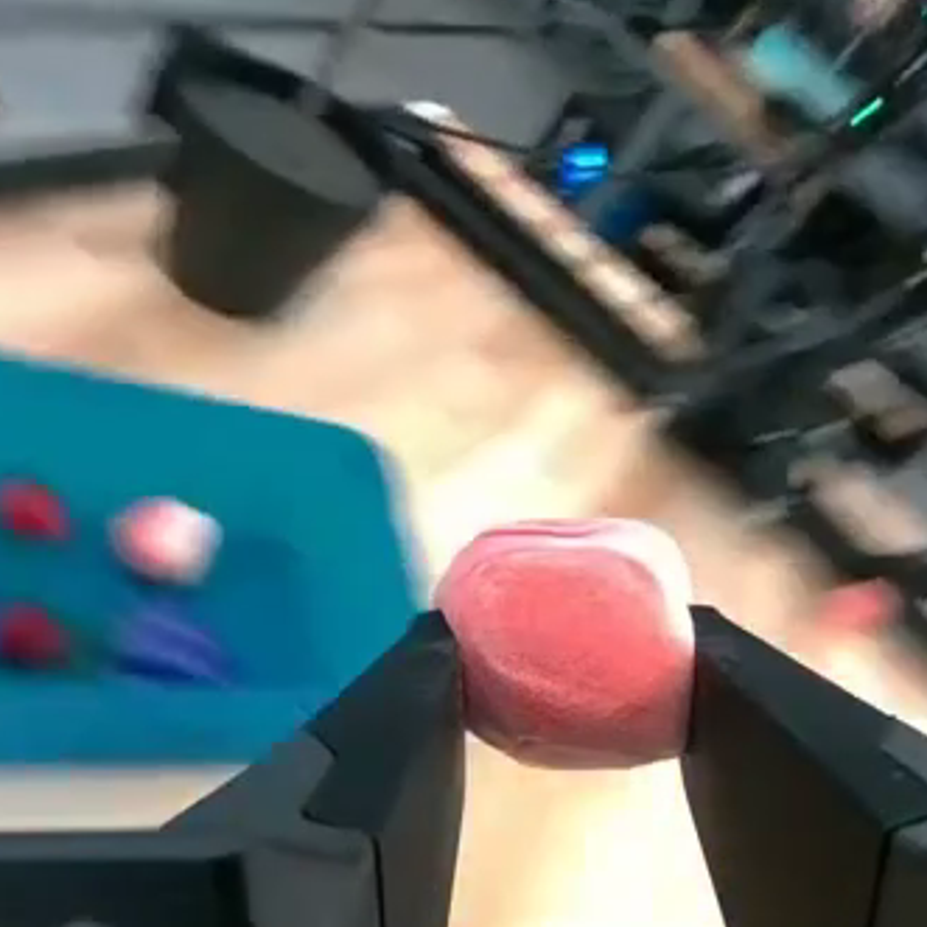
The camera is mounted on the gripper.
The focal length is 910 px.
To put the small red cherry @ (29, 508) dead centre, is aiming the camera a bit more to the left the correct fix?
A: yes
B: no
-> A
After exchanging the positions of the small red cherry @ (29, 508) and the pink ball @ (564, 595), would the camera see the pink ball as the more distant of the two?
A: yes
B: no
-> A
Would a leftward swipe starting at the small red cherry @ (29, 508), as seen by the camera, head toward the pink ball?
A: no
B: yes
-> A
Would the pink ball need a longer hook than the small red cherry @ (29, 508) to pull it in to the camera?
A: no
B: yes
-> A
